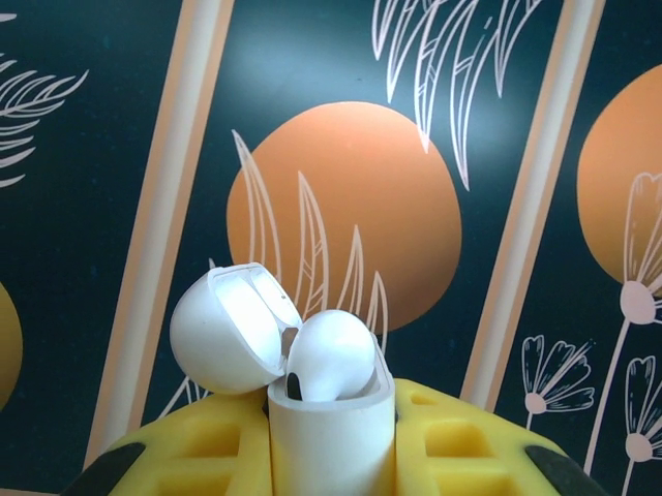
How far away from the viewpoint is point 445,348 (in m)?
0.420

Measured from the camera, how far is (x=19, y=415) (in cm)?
36.4

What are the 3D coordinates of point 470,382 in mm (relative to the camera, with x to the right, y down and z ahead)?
(148, 139, 428)

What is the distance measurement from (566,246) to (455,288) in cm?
13.1

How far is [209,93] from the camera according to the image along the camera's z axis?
1.188ft

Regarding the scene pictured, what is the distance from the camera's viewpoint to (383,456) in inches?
2.50

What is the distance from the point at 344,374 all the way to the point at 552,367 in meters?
0.459

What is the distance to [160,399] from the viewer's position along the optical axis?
0.381 metres

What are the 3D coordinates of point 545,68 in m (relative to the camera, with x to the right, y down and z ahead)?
(0.218, -0.183, 0.408)

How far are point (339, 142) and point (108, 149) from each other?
205 mm

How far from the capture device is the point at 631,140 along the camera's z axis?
43.0cm

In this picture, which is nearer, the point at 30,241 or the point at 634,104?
the point at 30,241

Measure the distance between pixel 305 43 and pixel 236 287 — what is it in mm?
354

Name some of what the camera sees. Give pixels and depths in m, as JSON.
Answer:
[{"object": "charging case", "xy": [331, 450], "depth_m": 0.061}, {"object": "seated earbud", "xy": [331, 357], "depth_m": 0.065}]

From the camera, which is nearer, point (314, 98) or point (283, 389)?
point (283, 389)

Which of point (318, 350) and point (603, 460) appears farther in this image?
point (603, 460)

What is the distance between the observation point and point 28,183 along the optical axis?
0.347 metres

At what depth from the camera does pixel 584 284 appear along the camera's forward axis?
438 millimetres
